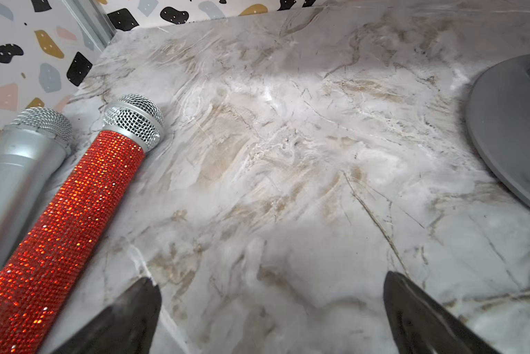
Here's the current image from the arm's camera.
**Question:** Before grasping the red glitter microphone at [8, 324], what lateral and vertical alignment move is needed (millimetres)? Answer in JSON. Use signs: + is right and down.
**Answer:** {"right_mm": -145, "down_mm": 46}

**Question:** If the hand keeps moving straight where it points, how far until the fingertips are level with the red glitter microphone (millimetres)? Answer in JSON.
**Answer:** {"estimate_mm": 12}

